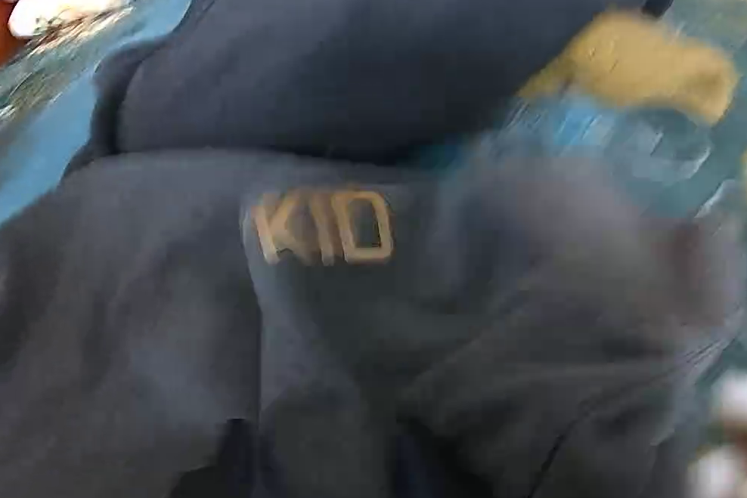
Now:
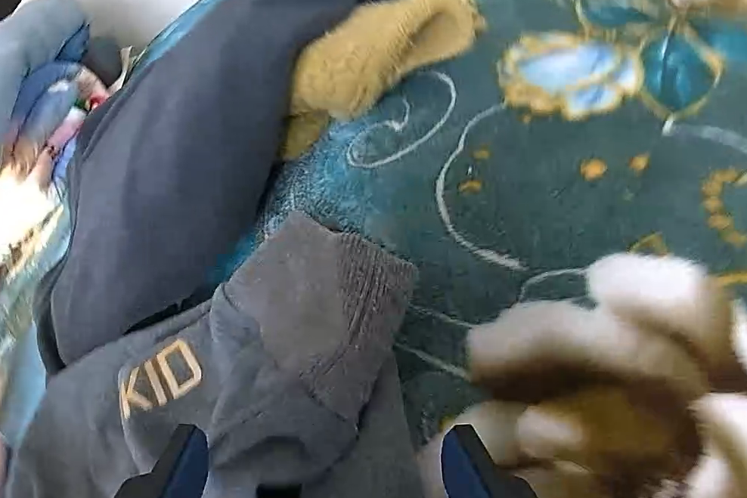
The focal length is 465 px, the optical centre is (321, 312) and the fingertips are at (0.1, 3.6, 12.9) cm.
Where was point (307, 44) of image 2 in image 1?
[603, 14]
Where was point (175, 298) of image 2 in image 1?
[329, 143]
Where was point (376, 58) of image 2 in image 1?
[668, 76]
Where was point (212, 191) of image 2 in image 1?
[451, 77]
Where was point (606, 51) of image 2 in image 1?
out of view
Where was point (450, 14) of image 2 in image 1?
[721, 82]
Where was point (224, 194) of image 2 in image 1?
[463, 88]
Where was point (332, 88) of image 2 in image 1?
[609, 70]
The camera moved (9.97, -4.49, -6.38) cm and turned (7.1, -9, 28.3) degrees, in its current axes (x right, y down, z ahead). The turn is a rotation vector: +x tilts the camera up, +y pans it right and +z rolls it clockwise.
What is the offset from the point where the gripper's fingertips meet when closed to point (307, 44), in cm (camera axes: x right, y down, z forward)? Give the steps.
Same point in image 1: (603, 14)
Lens distortion: too large to triangulate
Depth by eye ≈ 24.8 cm
Right of the camera ≈ -0.9 cm
Down from the camera ≈ -16.2 cm
Offset = (right, down, depth) − fingertips = (-0.9, -16.2, 24.8) − (0.1, 3.6, 12.9) = (-1.0, -19.8, 11.9) cm
Between the fingers? no
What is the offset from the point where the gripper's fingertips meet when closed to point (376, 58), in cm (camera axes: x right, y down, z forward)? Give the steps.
Same point in image 1: (668, 76)
Lens distortion: too large to triangulate
Depth by eye ≈ 23.7 cm
Right of the camera ≈ 3.1 cm
Down from the camera ≈ -14.6 cm
Offset = (right, down, depth) − fingertips = (3.1, -14.6, 23.7) − (0.1, 3.6, 12.9) = (3.0, -18.2, 10.8) cm
Between the fingers? no
